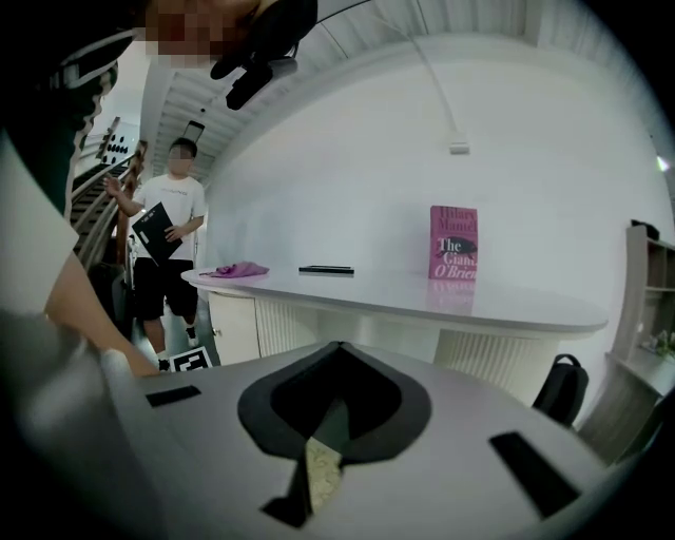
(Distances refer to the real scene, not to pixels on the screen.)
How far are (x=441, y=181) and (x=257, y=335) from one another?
0.874 metres

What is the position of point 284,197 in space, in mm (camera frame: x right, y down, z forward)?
(-397, -497, 1052)

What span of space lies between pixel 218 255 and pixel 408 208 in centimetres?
219.1

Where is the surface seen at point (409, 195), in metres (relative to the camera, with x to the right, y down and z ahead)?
(0.306, -0.316, 0.635)

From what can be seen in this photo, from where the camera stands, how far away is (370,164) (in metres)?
0.719

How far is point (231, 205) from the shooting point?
1556mm

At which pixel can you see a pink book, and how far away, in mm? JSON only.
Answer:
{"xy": [454, 244], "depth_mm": 448}

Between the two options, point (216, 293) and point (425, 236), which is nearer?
point (216, 293)

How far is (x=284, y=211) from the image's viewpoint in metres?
1.054

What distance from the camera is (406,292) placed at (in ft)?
0.911

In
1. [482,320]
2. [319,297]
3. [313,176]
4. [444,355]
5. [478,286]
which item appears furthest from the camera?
[313,176]

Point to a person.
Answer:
(173, 230)

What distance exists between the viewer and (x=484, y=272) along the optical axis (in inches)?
19.38

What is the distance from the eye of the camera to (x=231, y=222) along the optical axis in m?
1.542

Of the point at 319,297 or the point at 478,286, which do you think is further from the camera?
the point at 478,286

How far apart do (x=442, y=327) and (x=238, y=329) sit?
0.472 meters

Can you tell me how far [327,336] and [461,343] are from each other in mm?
755

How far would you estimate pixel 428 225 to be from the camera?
0.601 m

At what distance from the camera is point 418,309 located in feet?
0.588
